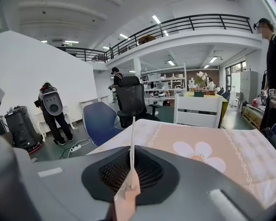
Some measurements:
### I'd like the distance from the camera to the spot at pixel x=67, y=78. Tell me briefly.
Close to 1.89 m.

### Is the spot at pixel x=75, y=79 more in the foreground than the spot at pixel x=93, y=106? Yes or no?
no

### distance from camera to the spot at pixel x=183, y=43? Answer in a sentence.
I'd estimate 2.01 m.

